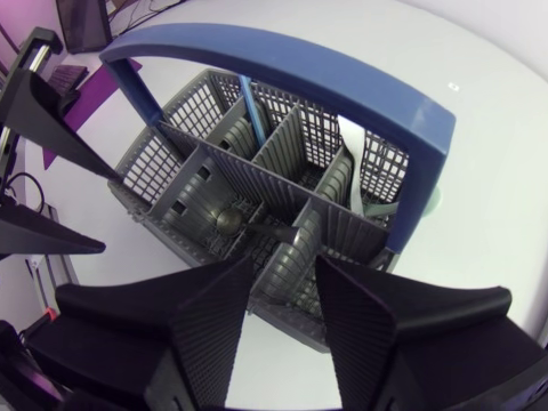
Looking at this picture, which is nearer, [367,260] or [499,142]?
[367,260]

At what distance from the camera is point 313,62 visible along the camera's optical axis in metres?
0.063

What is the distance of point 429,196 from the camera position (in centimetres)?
7.4

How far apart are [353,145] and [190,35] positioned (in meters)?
0.127

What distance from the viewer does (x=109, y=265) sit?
11.83 inches

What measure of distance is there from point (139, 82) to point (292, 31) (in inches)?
15.24

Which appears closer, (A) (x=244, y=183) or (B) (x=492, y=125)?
(A) (x=244, y=183)

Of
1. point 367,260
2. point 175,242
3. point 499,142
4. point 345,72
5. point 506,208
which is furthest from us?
point 499,142

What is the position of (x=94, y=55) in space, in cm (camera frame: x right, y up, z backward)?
(-67.6, 53.7, -66.5)

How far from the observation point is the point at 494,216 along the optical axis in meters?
0.224

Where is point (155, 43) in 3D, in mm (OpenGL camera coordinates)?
(-50, 65, -83)

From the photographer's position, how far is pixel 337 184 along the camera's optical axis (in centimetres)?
18.0

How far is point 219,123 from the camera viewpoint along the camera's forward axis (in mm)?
205

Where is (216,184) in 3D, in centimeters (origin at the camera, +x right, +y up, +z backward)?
(-5.1, 1.9, -22.7)

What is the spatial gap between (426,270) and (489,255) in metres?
0.085

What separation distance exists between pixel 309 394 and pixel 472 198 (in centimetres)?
27.8

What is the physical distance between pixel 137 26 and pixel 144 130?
0.816 metres

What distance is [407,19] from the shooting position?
39.8cm

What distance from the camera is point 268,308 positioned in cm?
13.7

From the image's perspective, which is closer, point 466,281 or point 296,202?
point 296,202

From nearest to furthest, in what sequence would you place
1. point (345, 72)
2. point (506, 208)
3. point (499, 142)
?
point (345, 72) → point (506, 208) → point (499, 142)

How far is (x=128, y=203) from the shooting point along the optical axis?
7.10 inches

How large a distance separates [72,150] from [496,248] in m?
0.373
